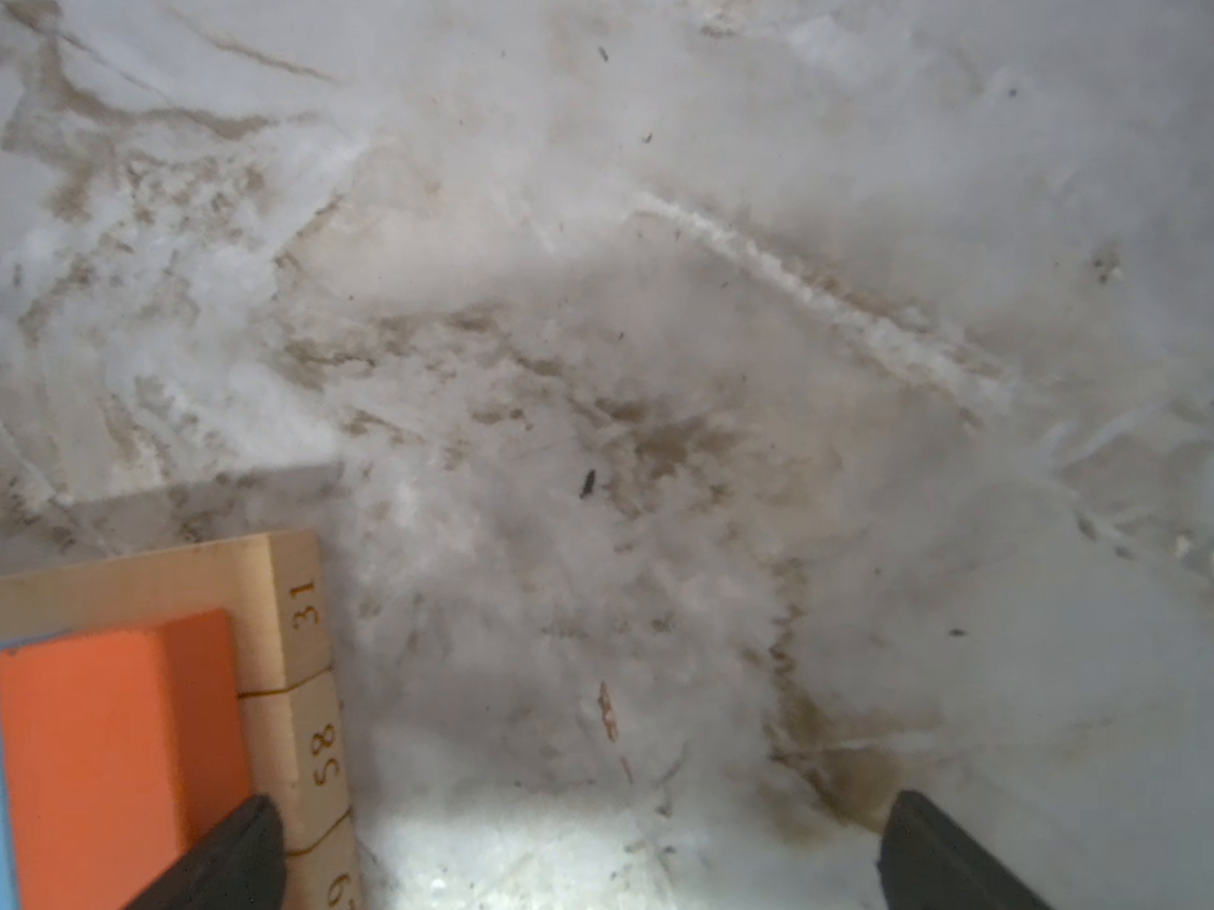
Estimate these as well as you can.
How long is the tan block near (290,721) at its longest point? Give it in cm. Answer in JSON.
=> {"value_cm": 2.4}
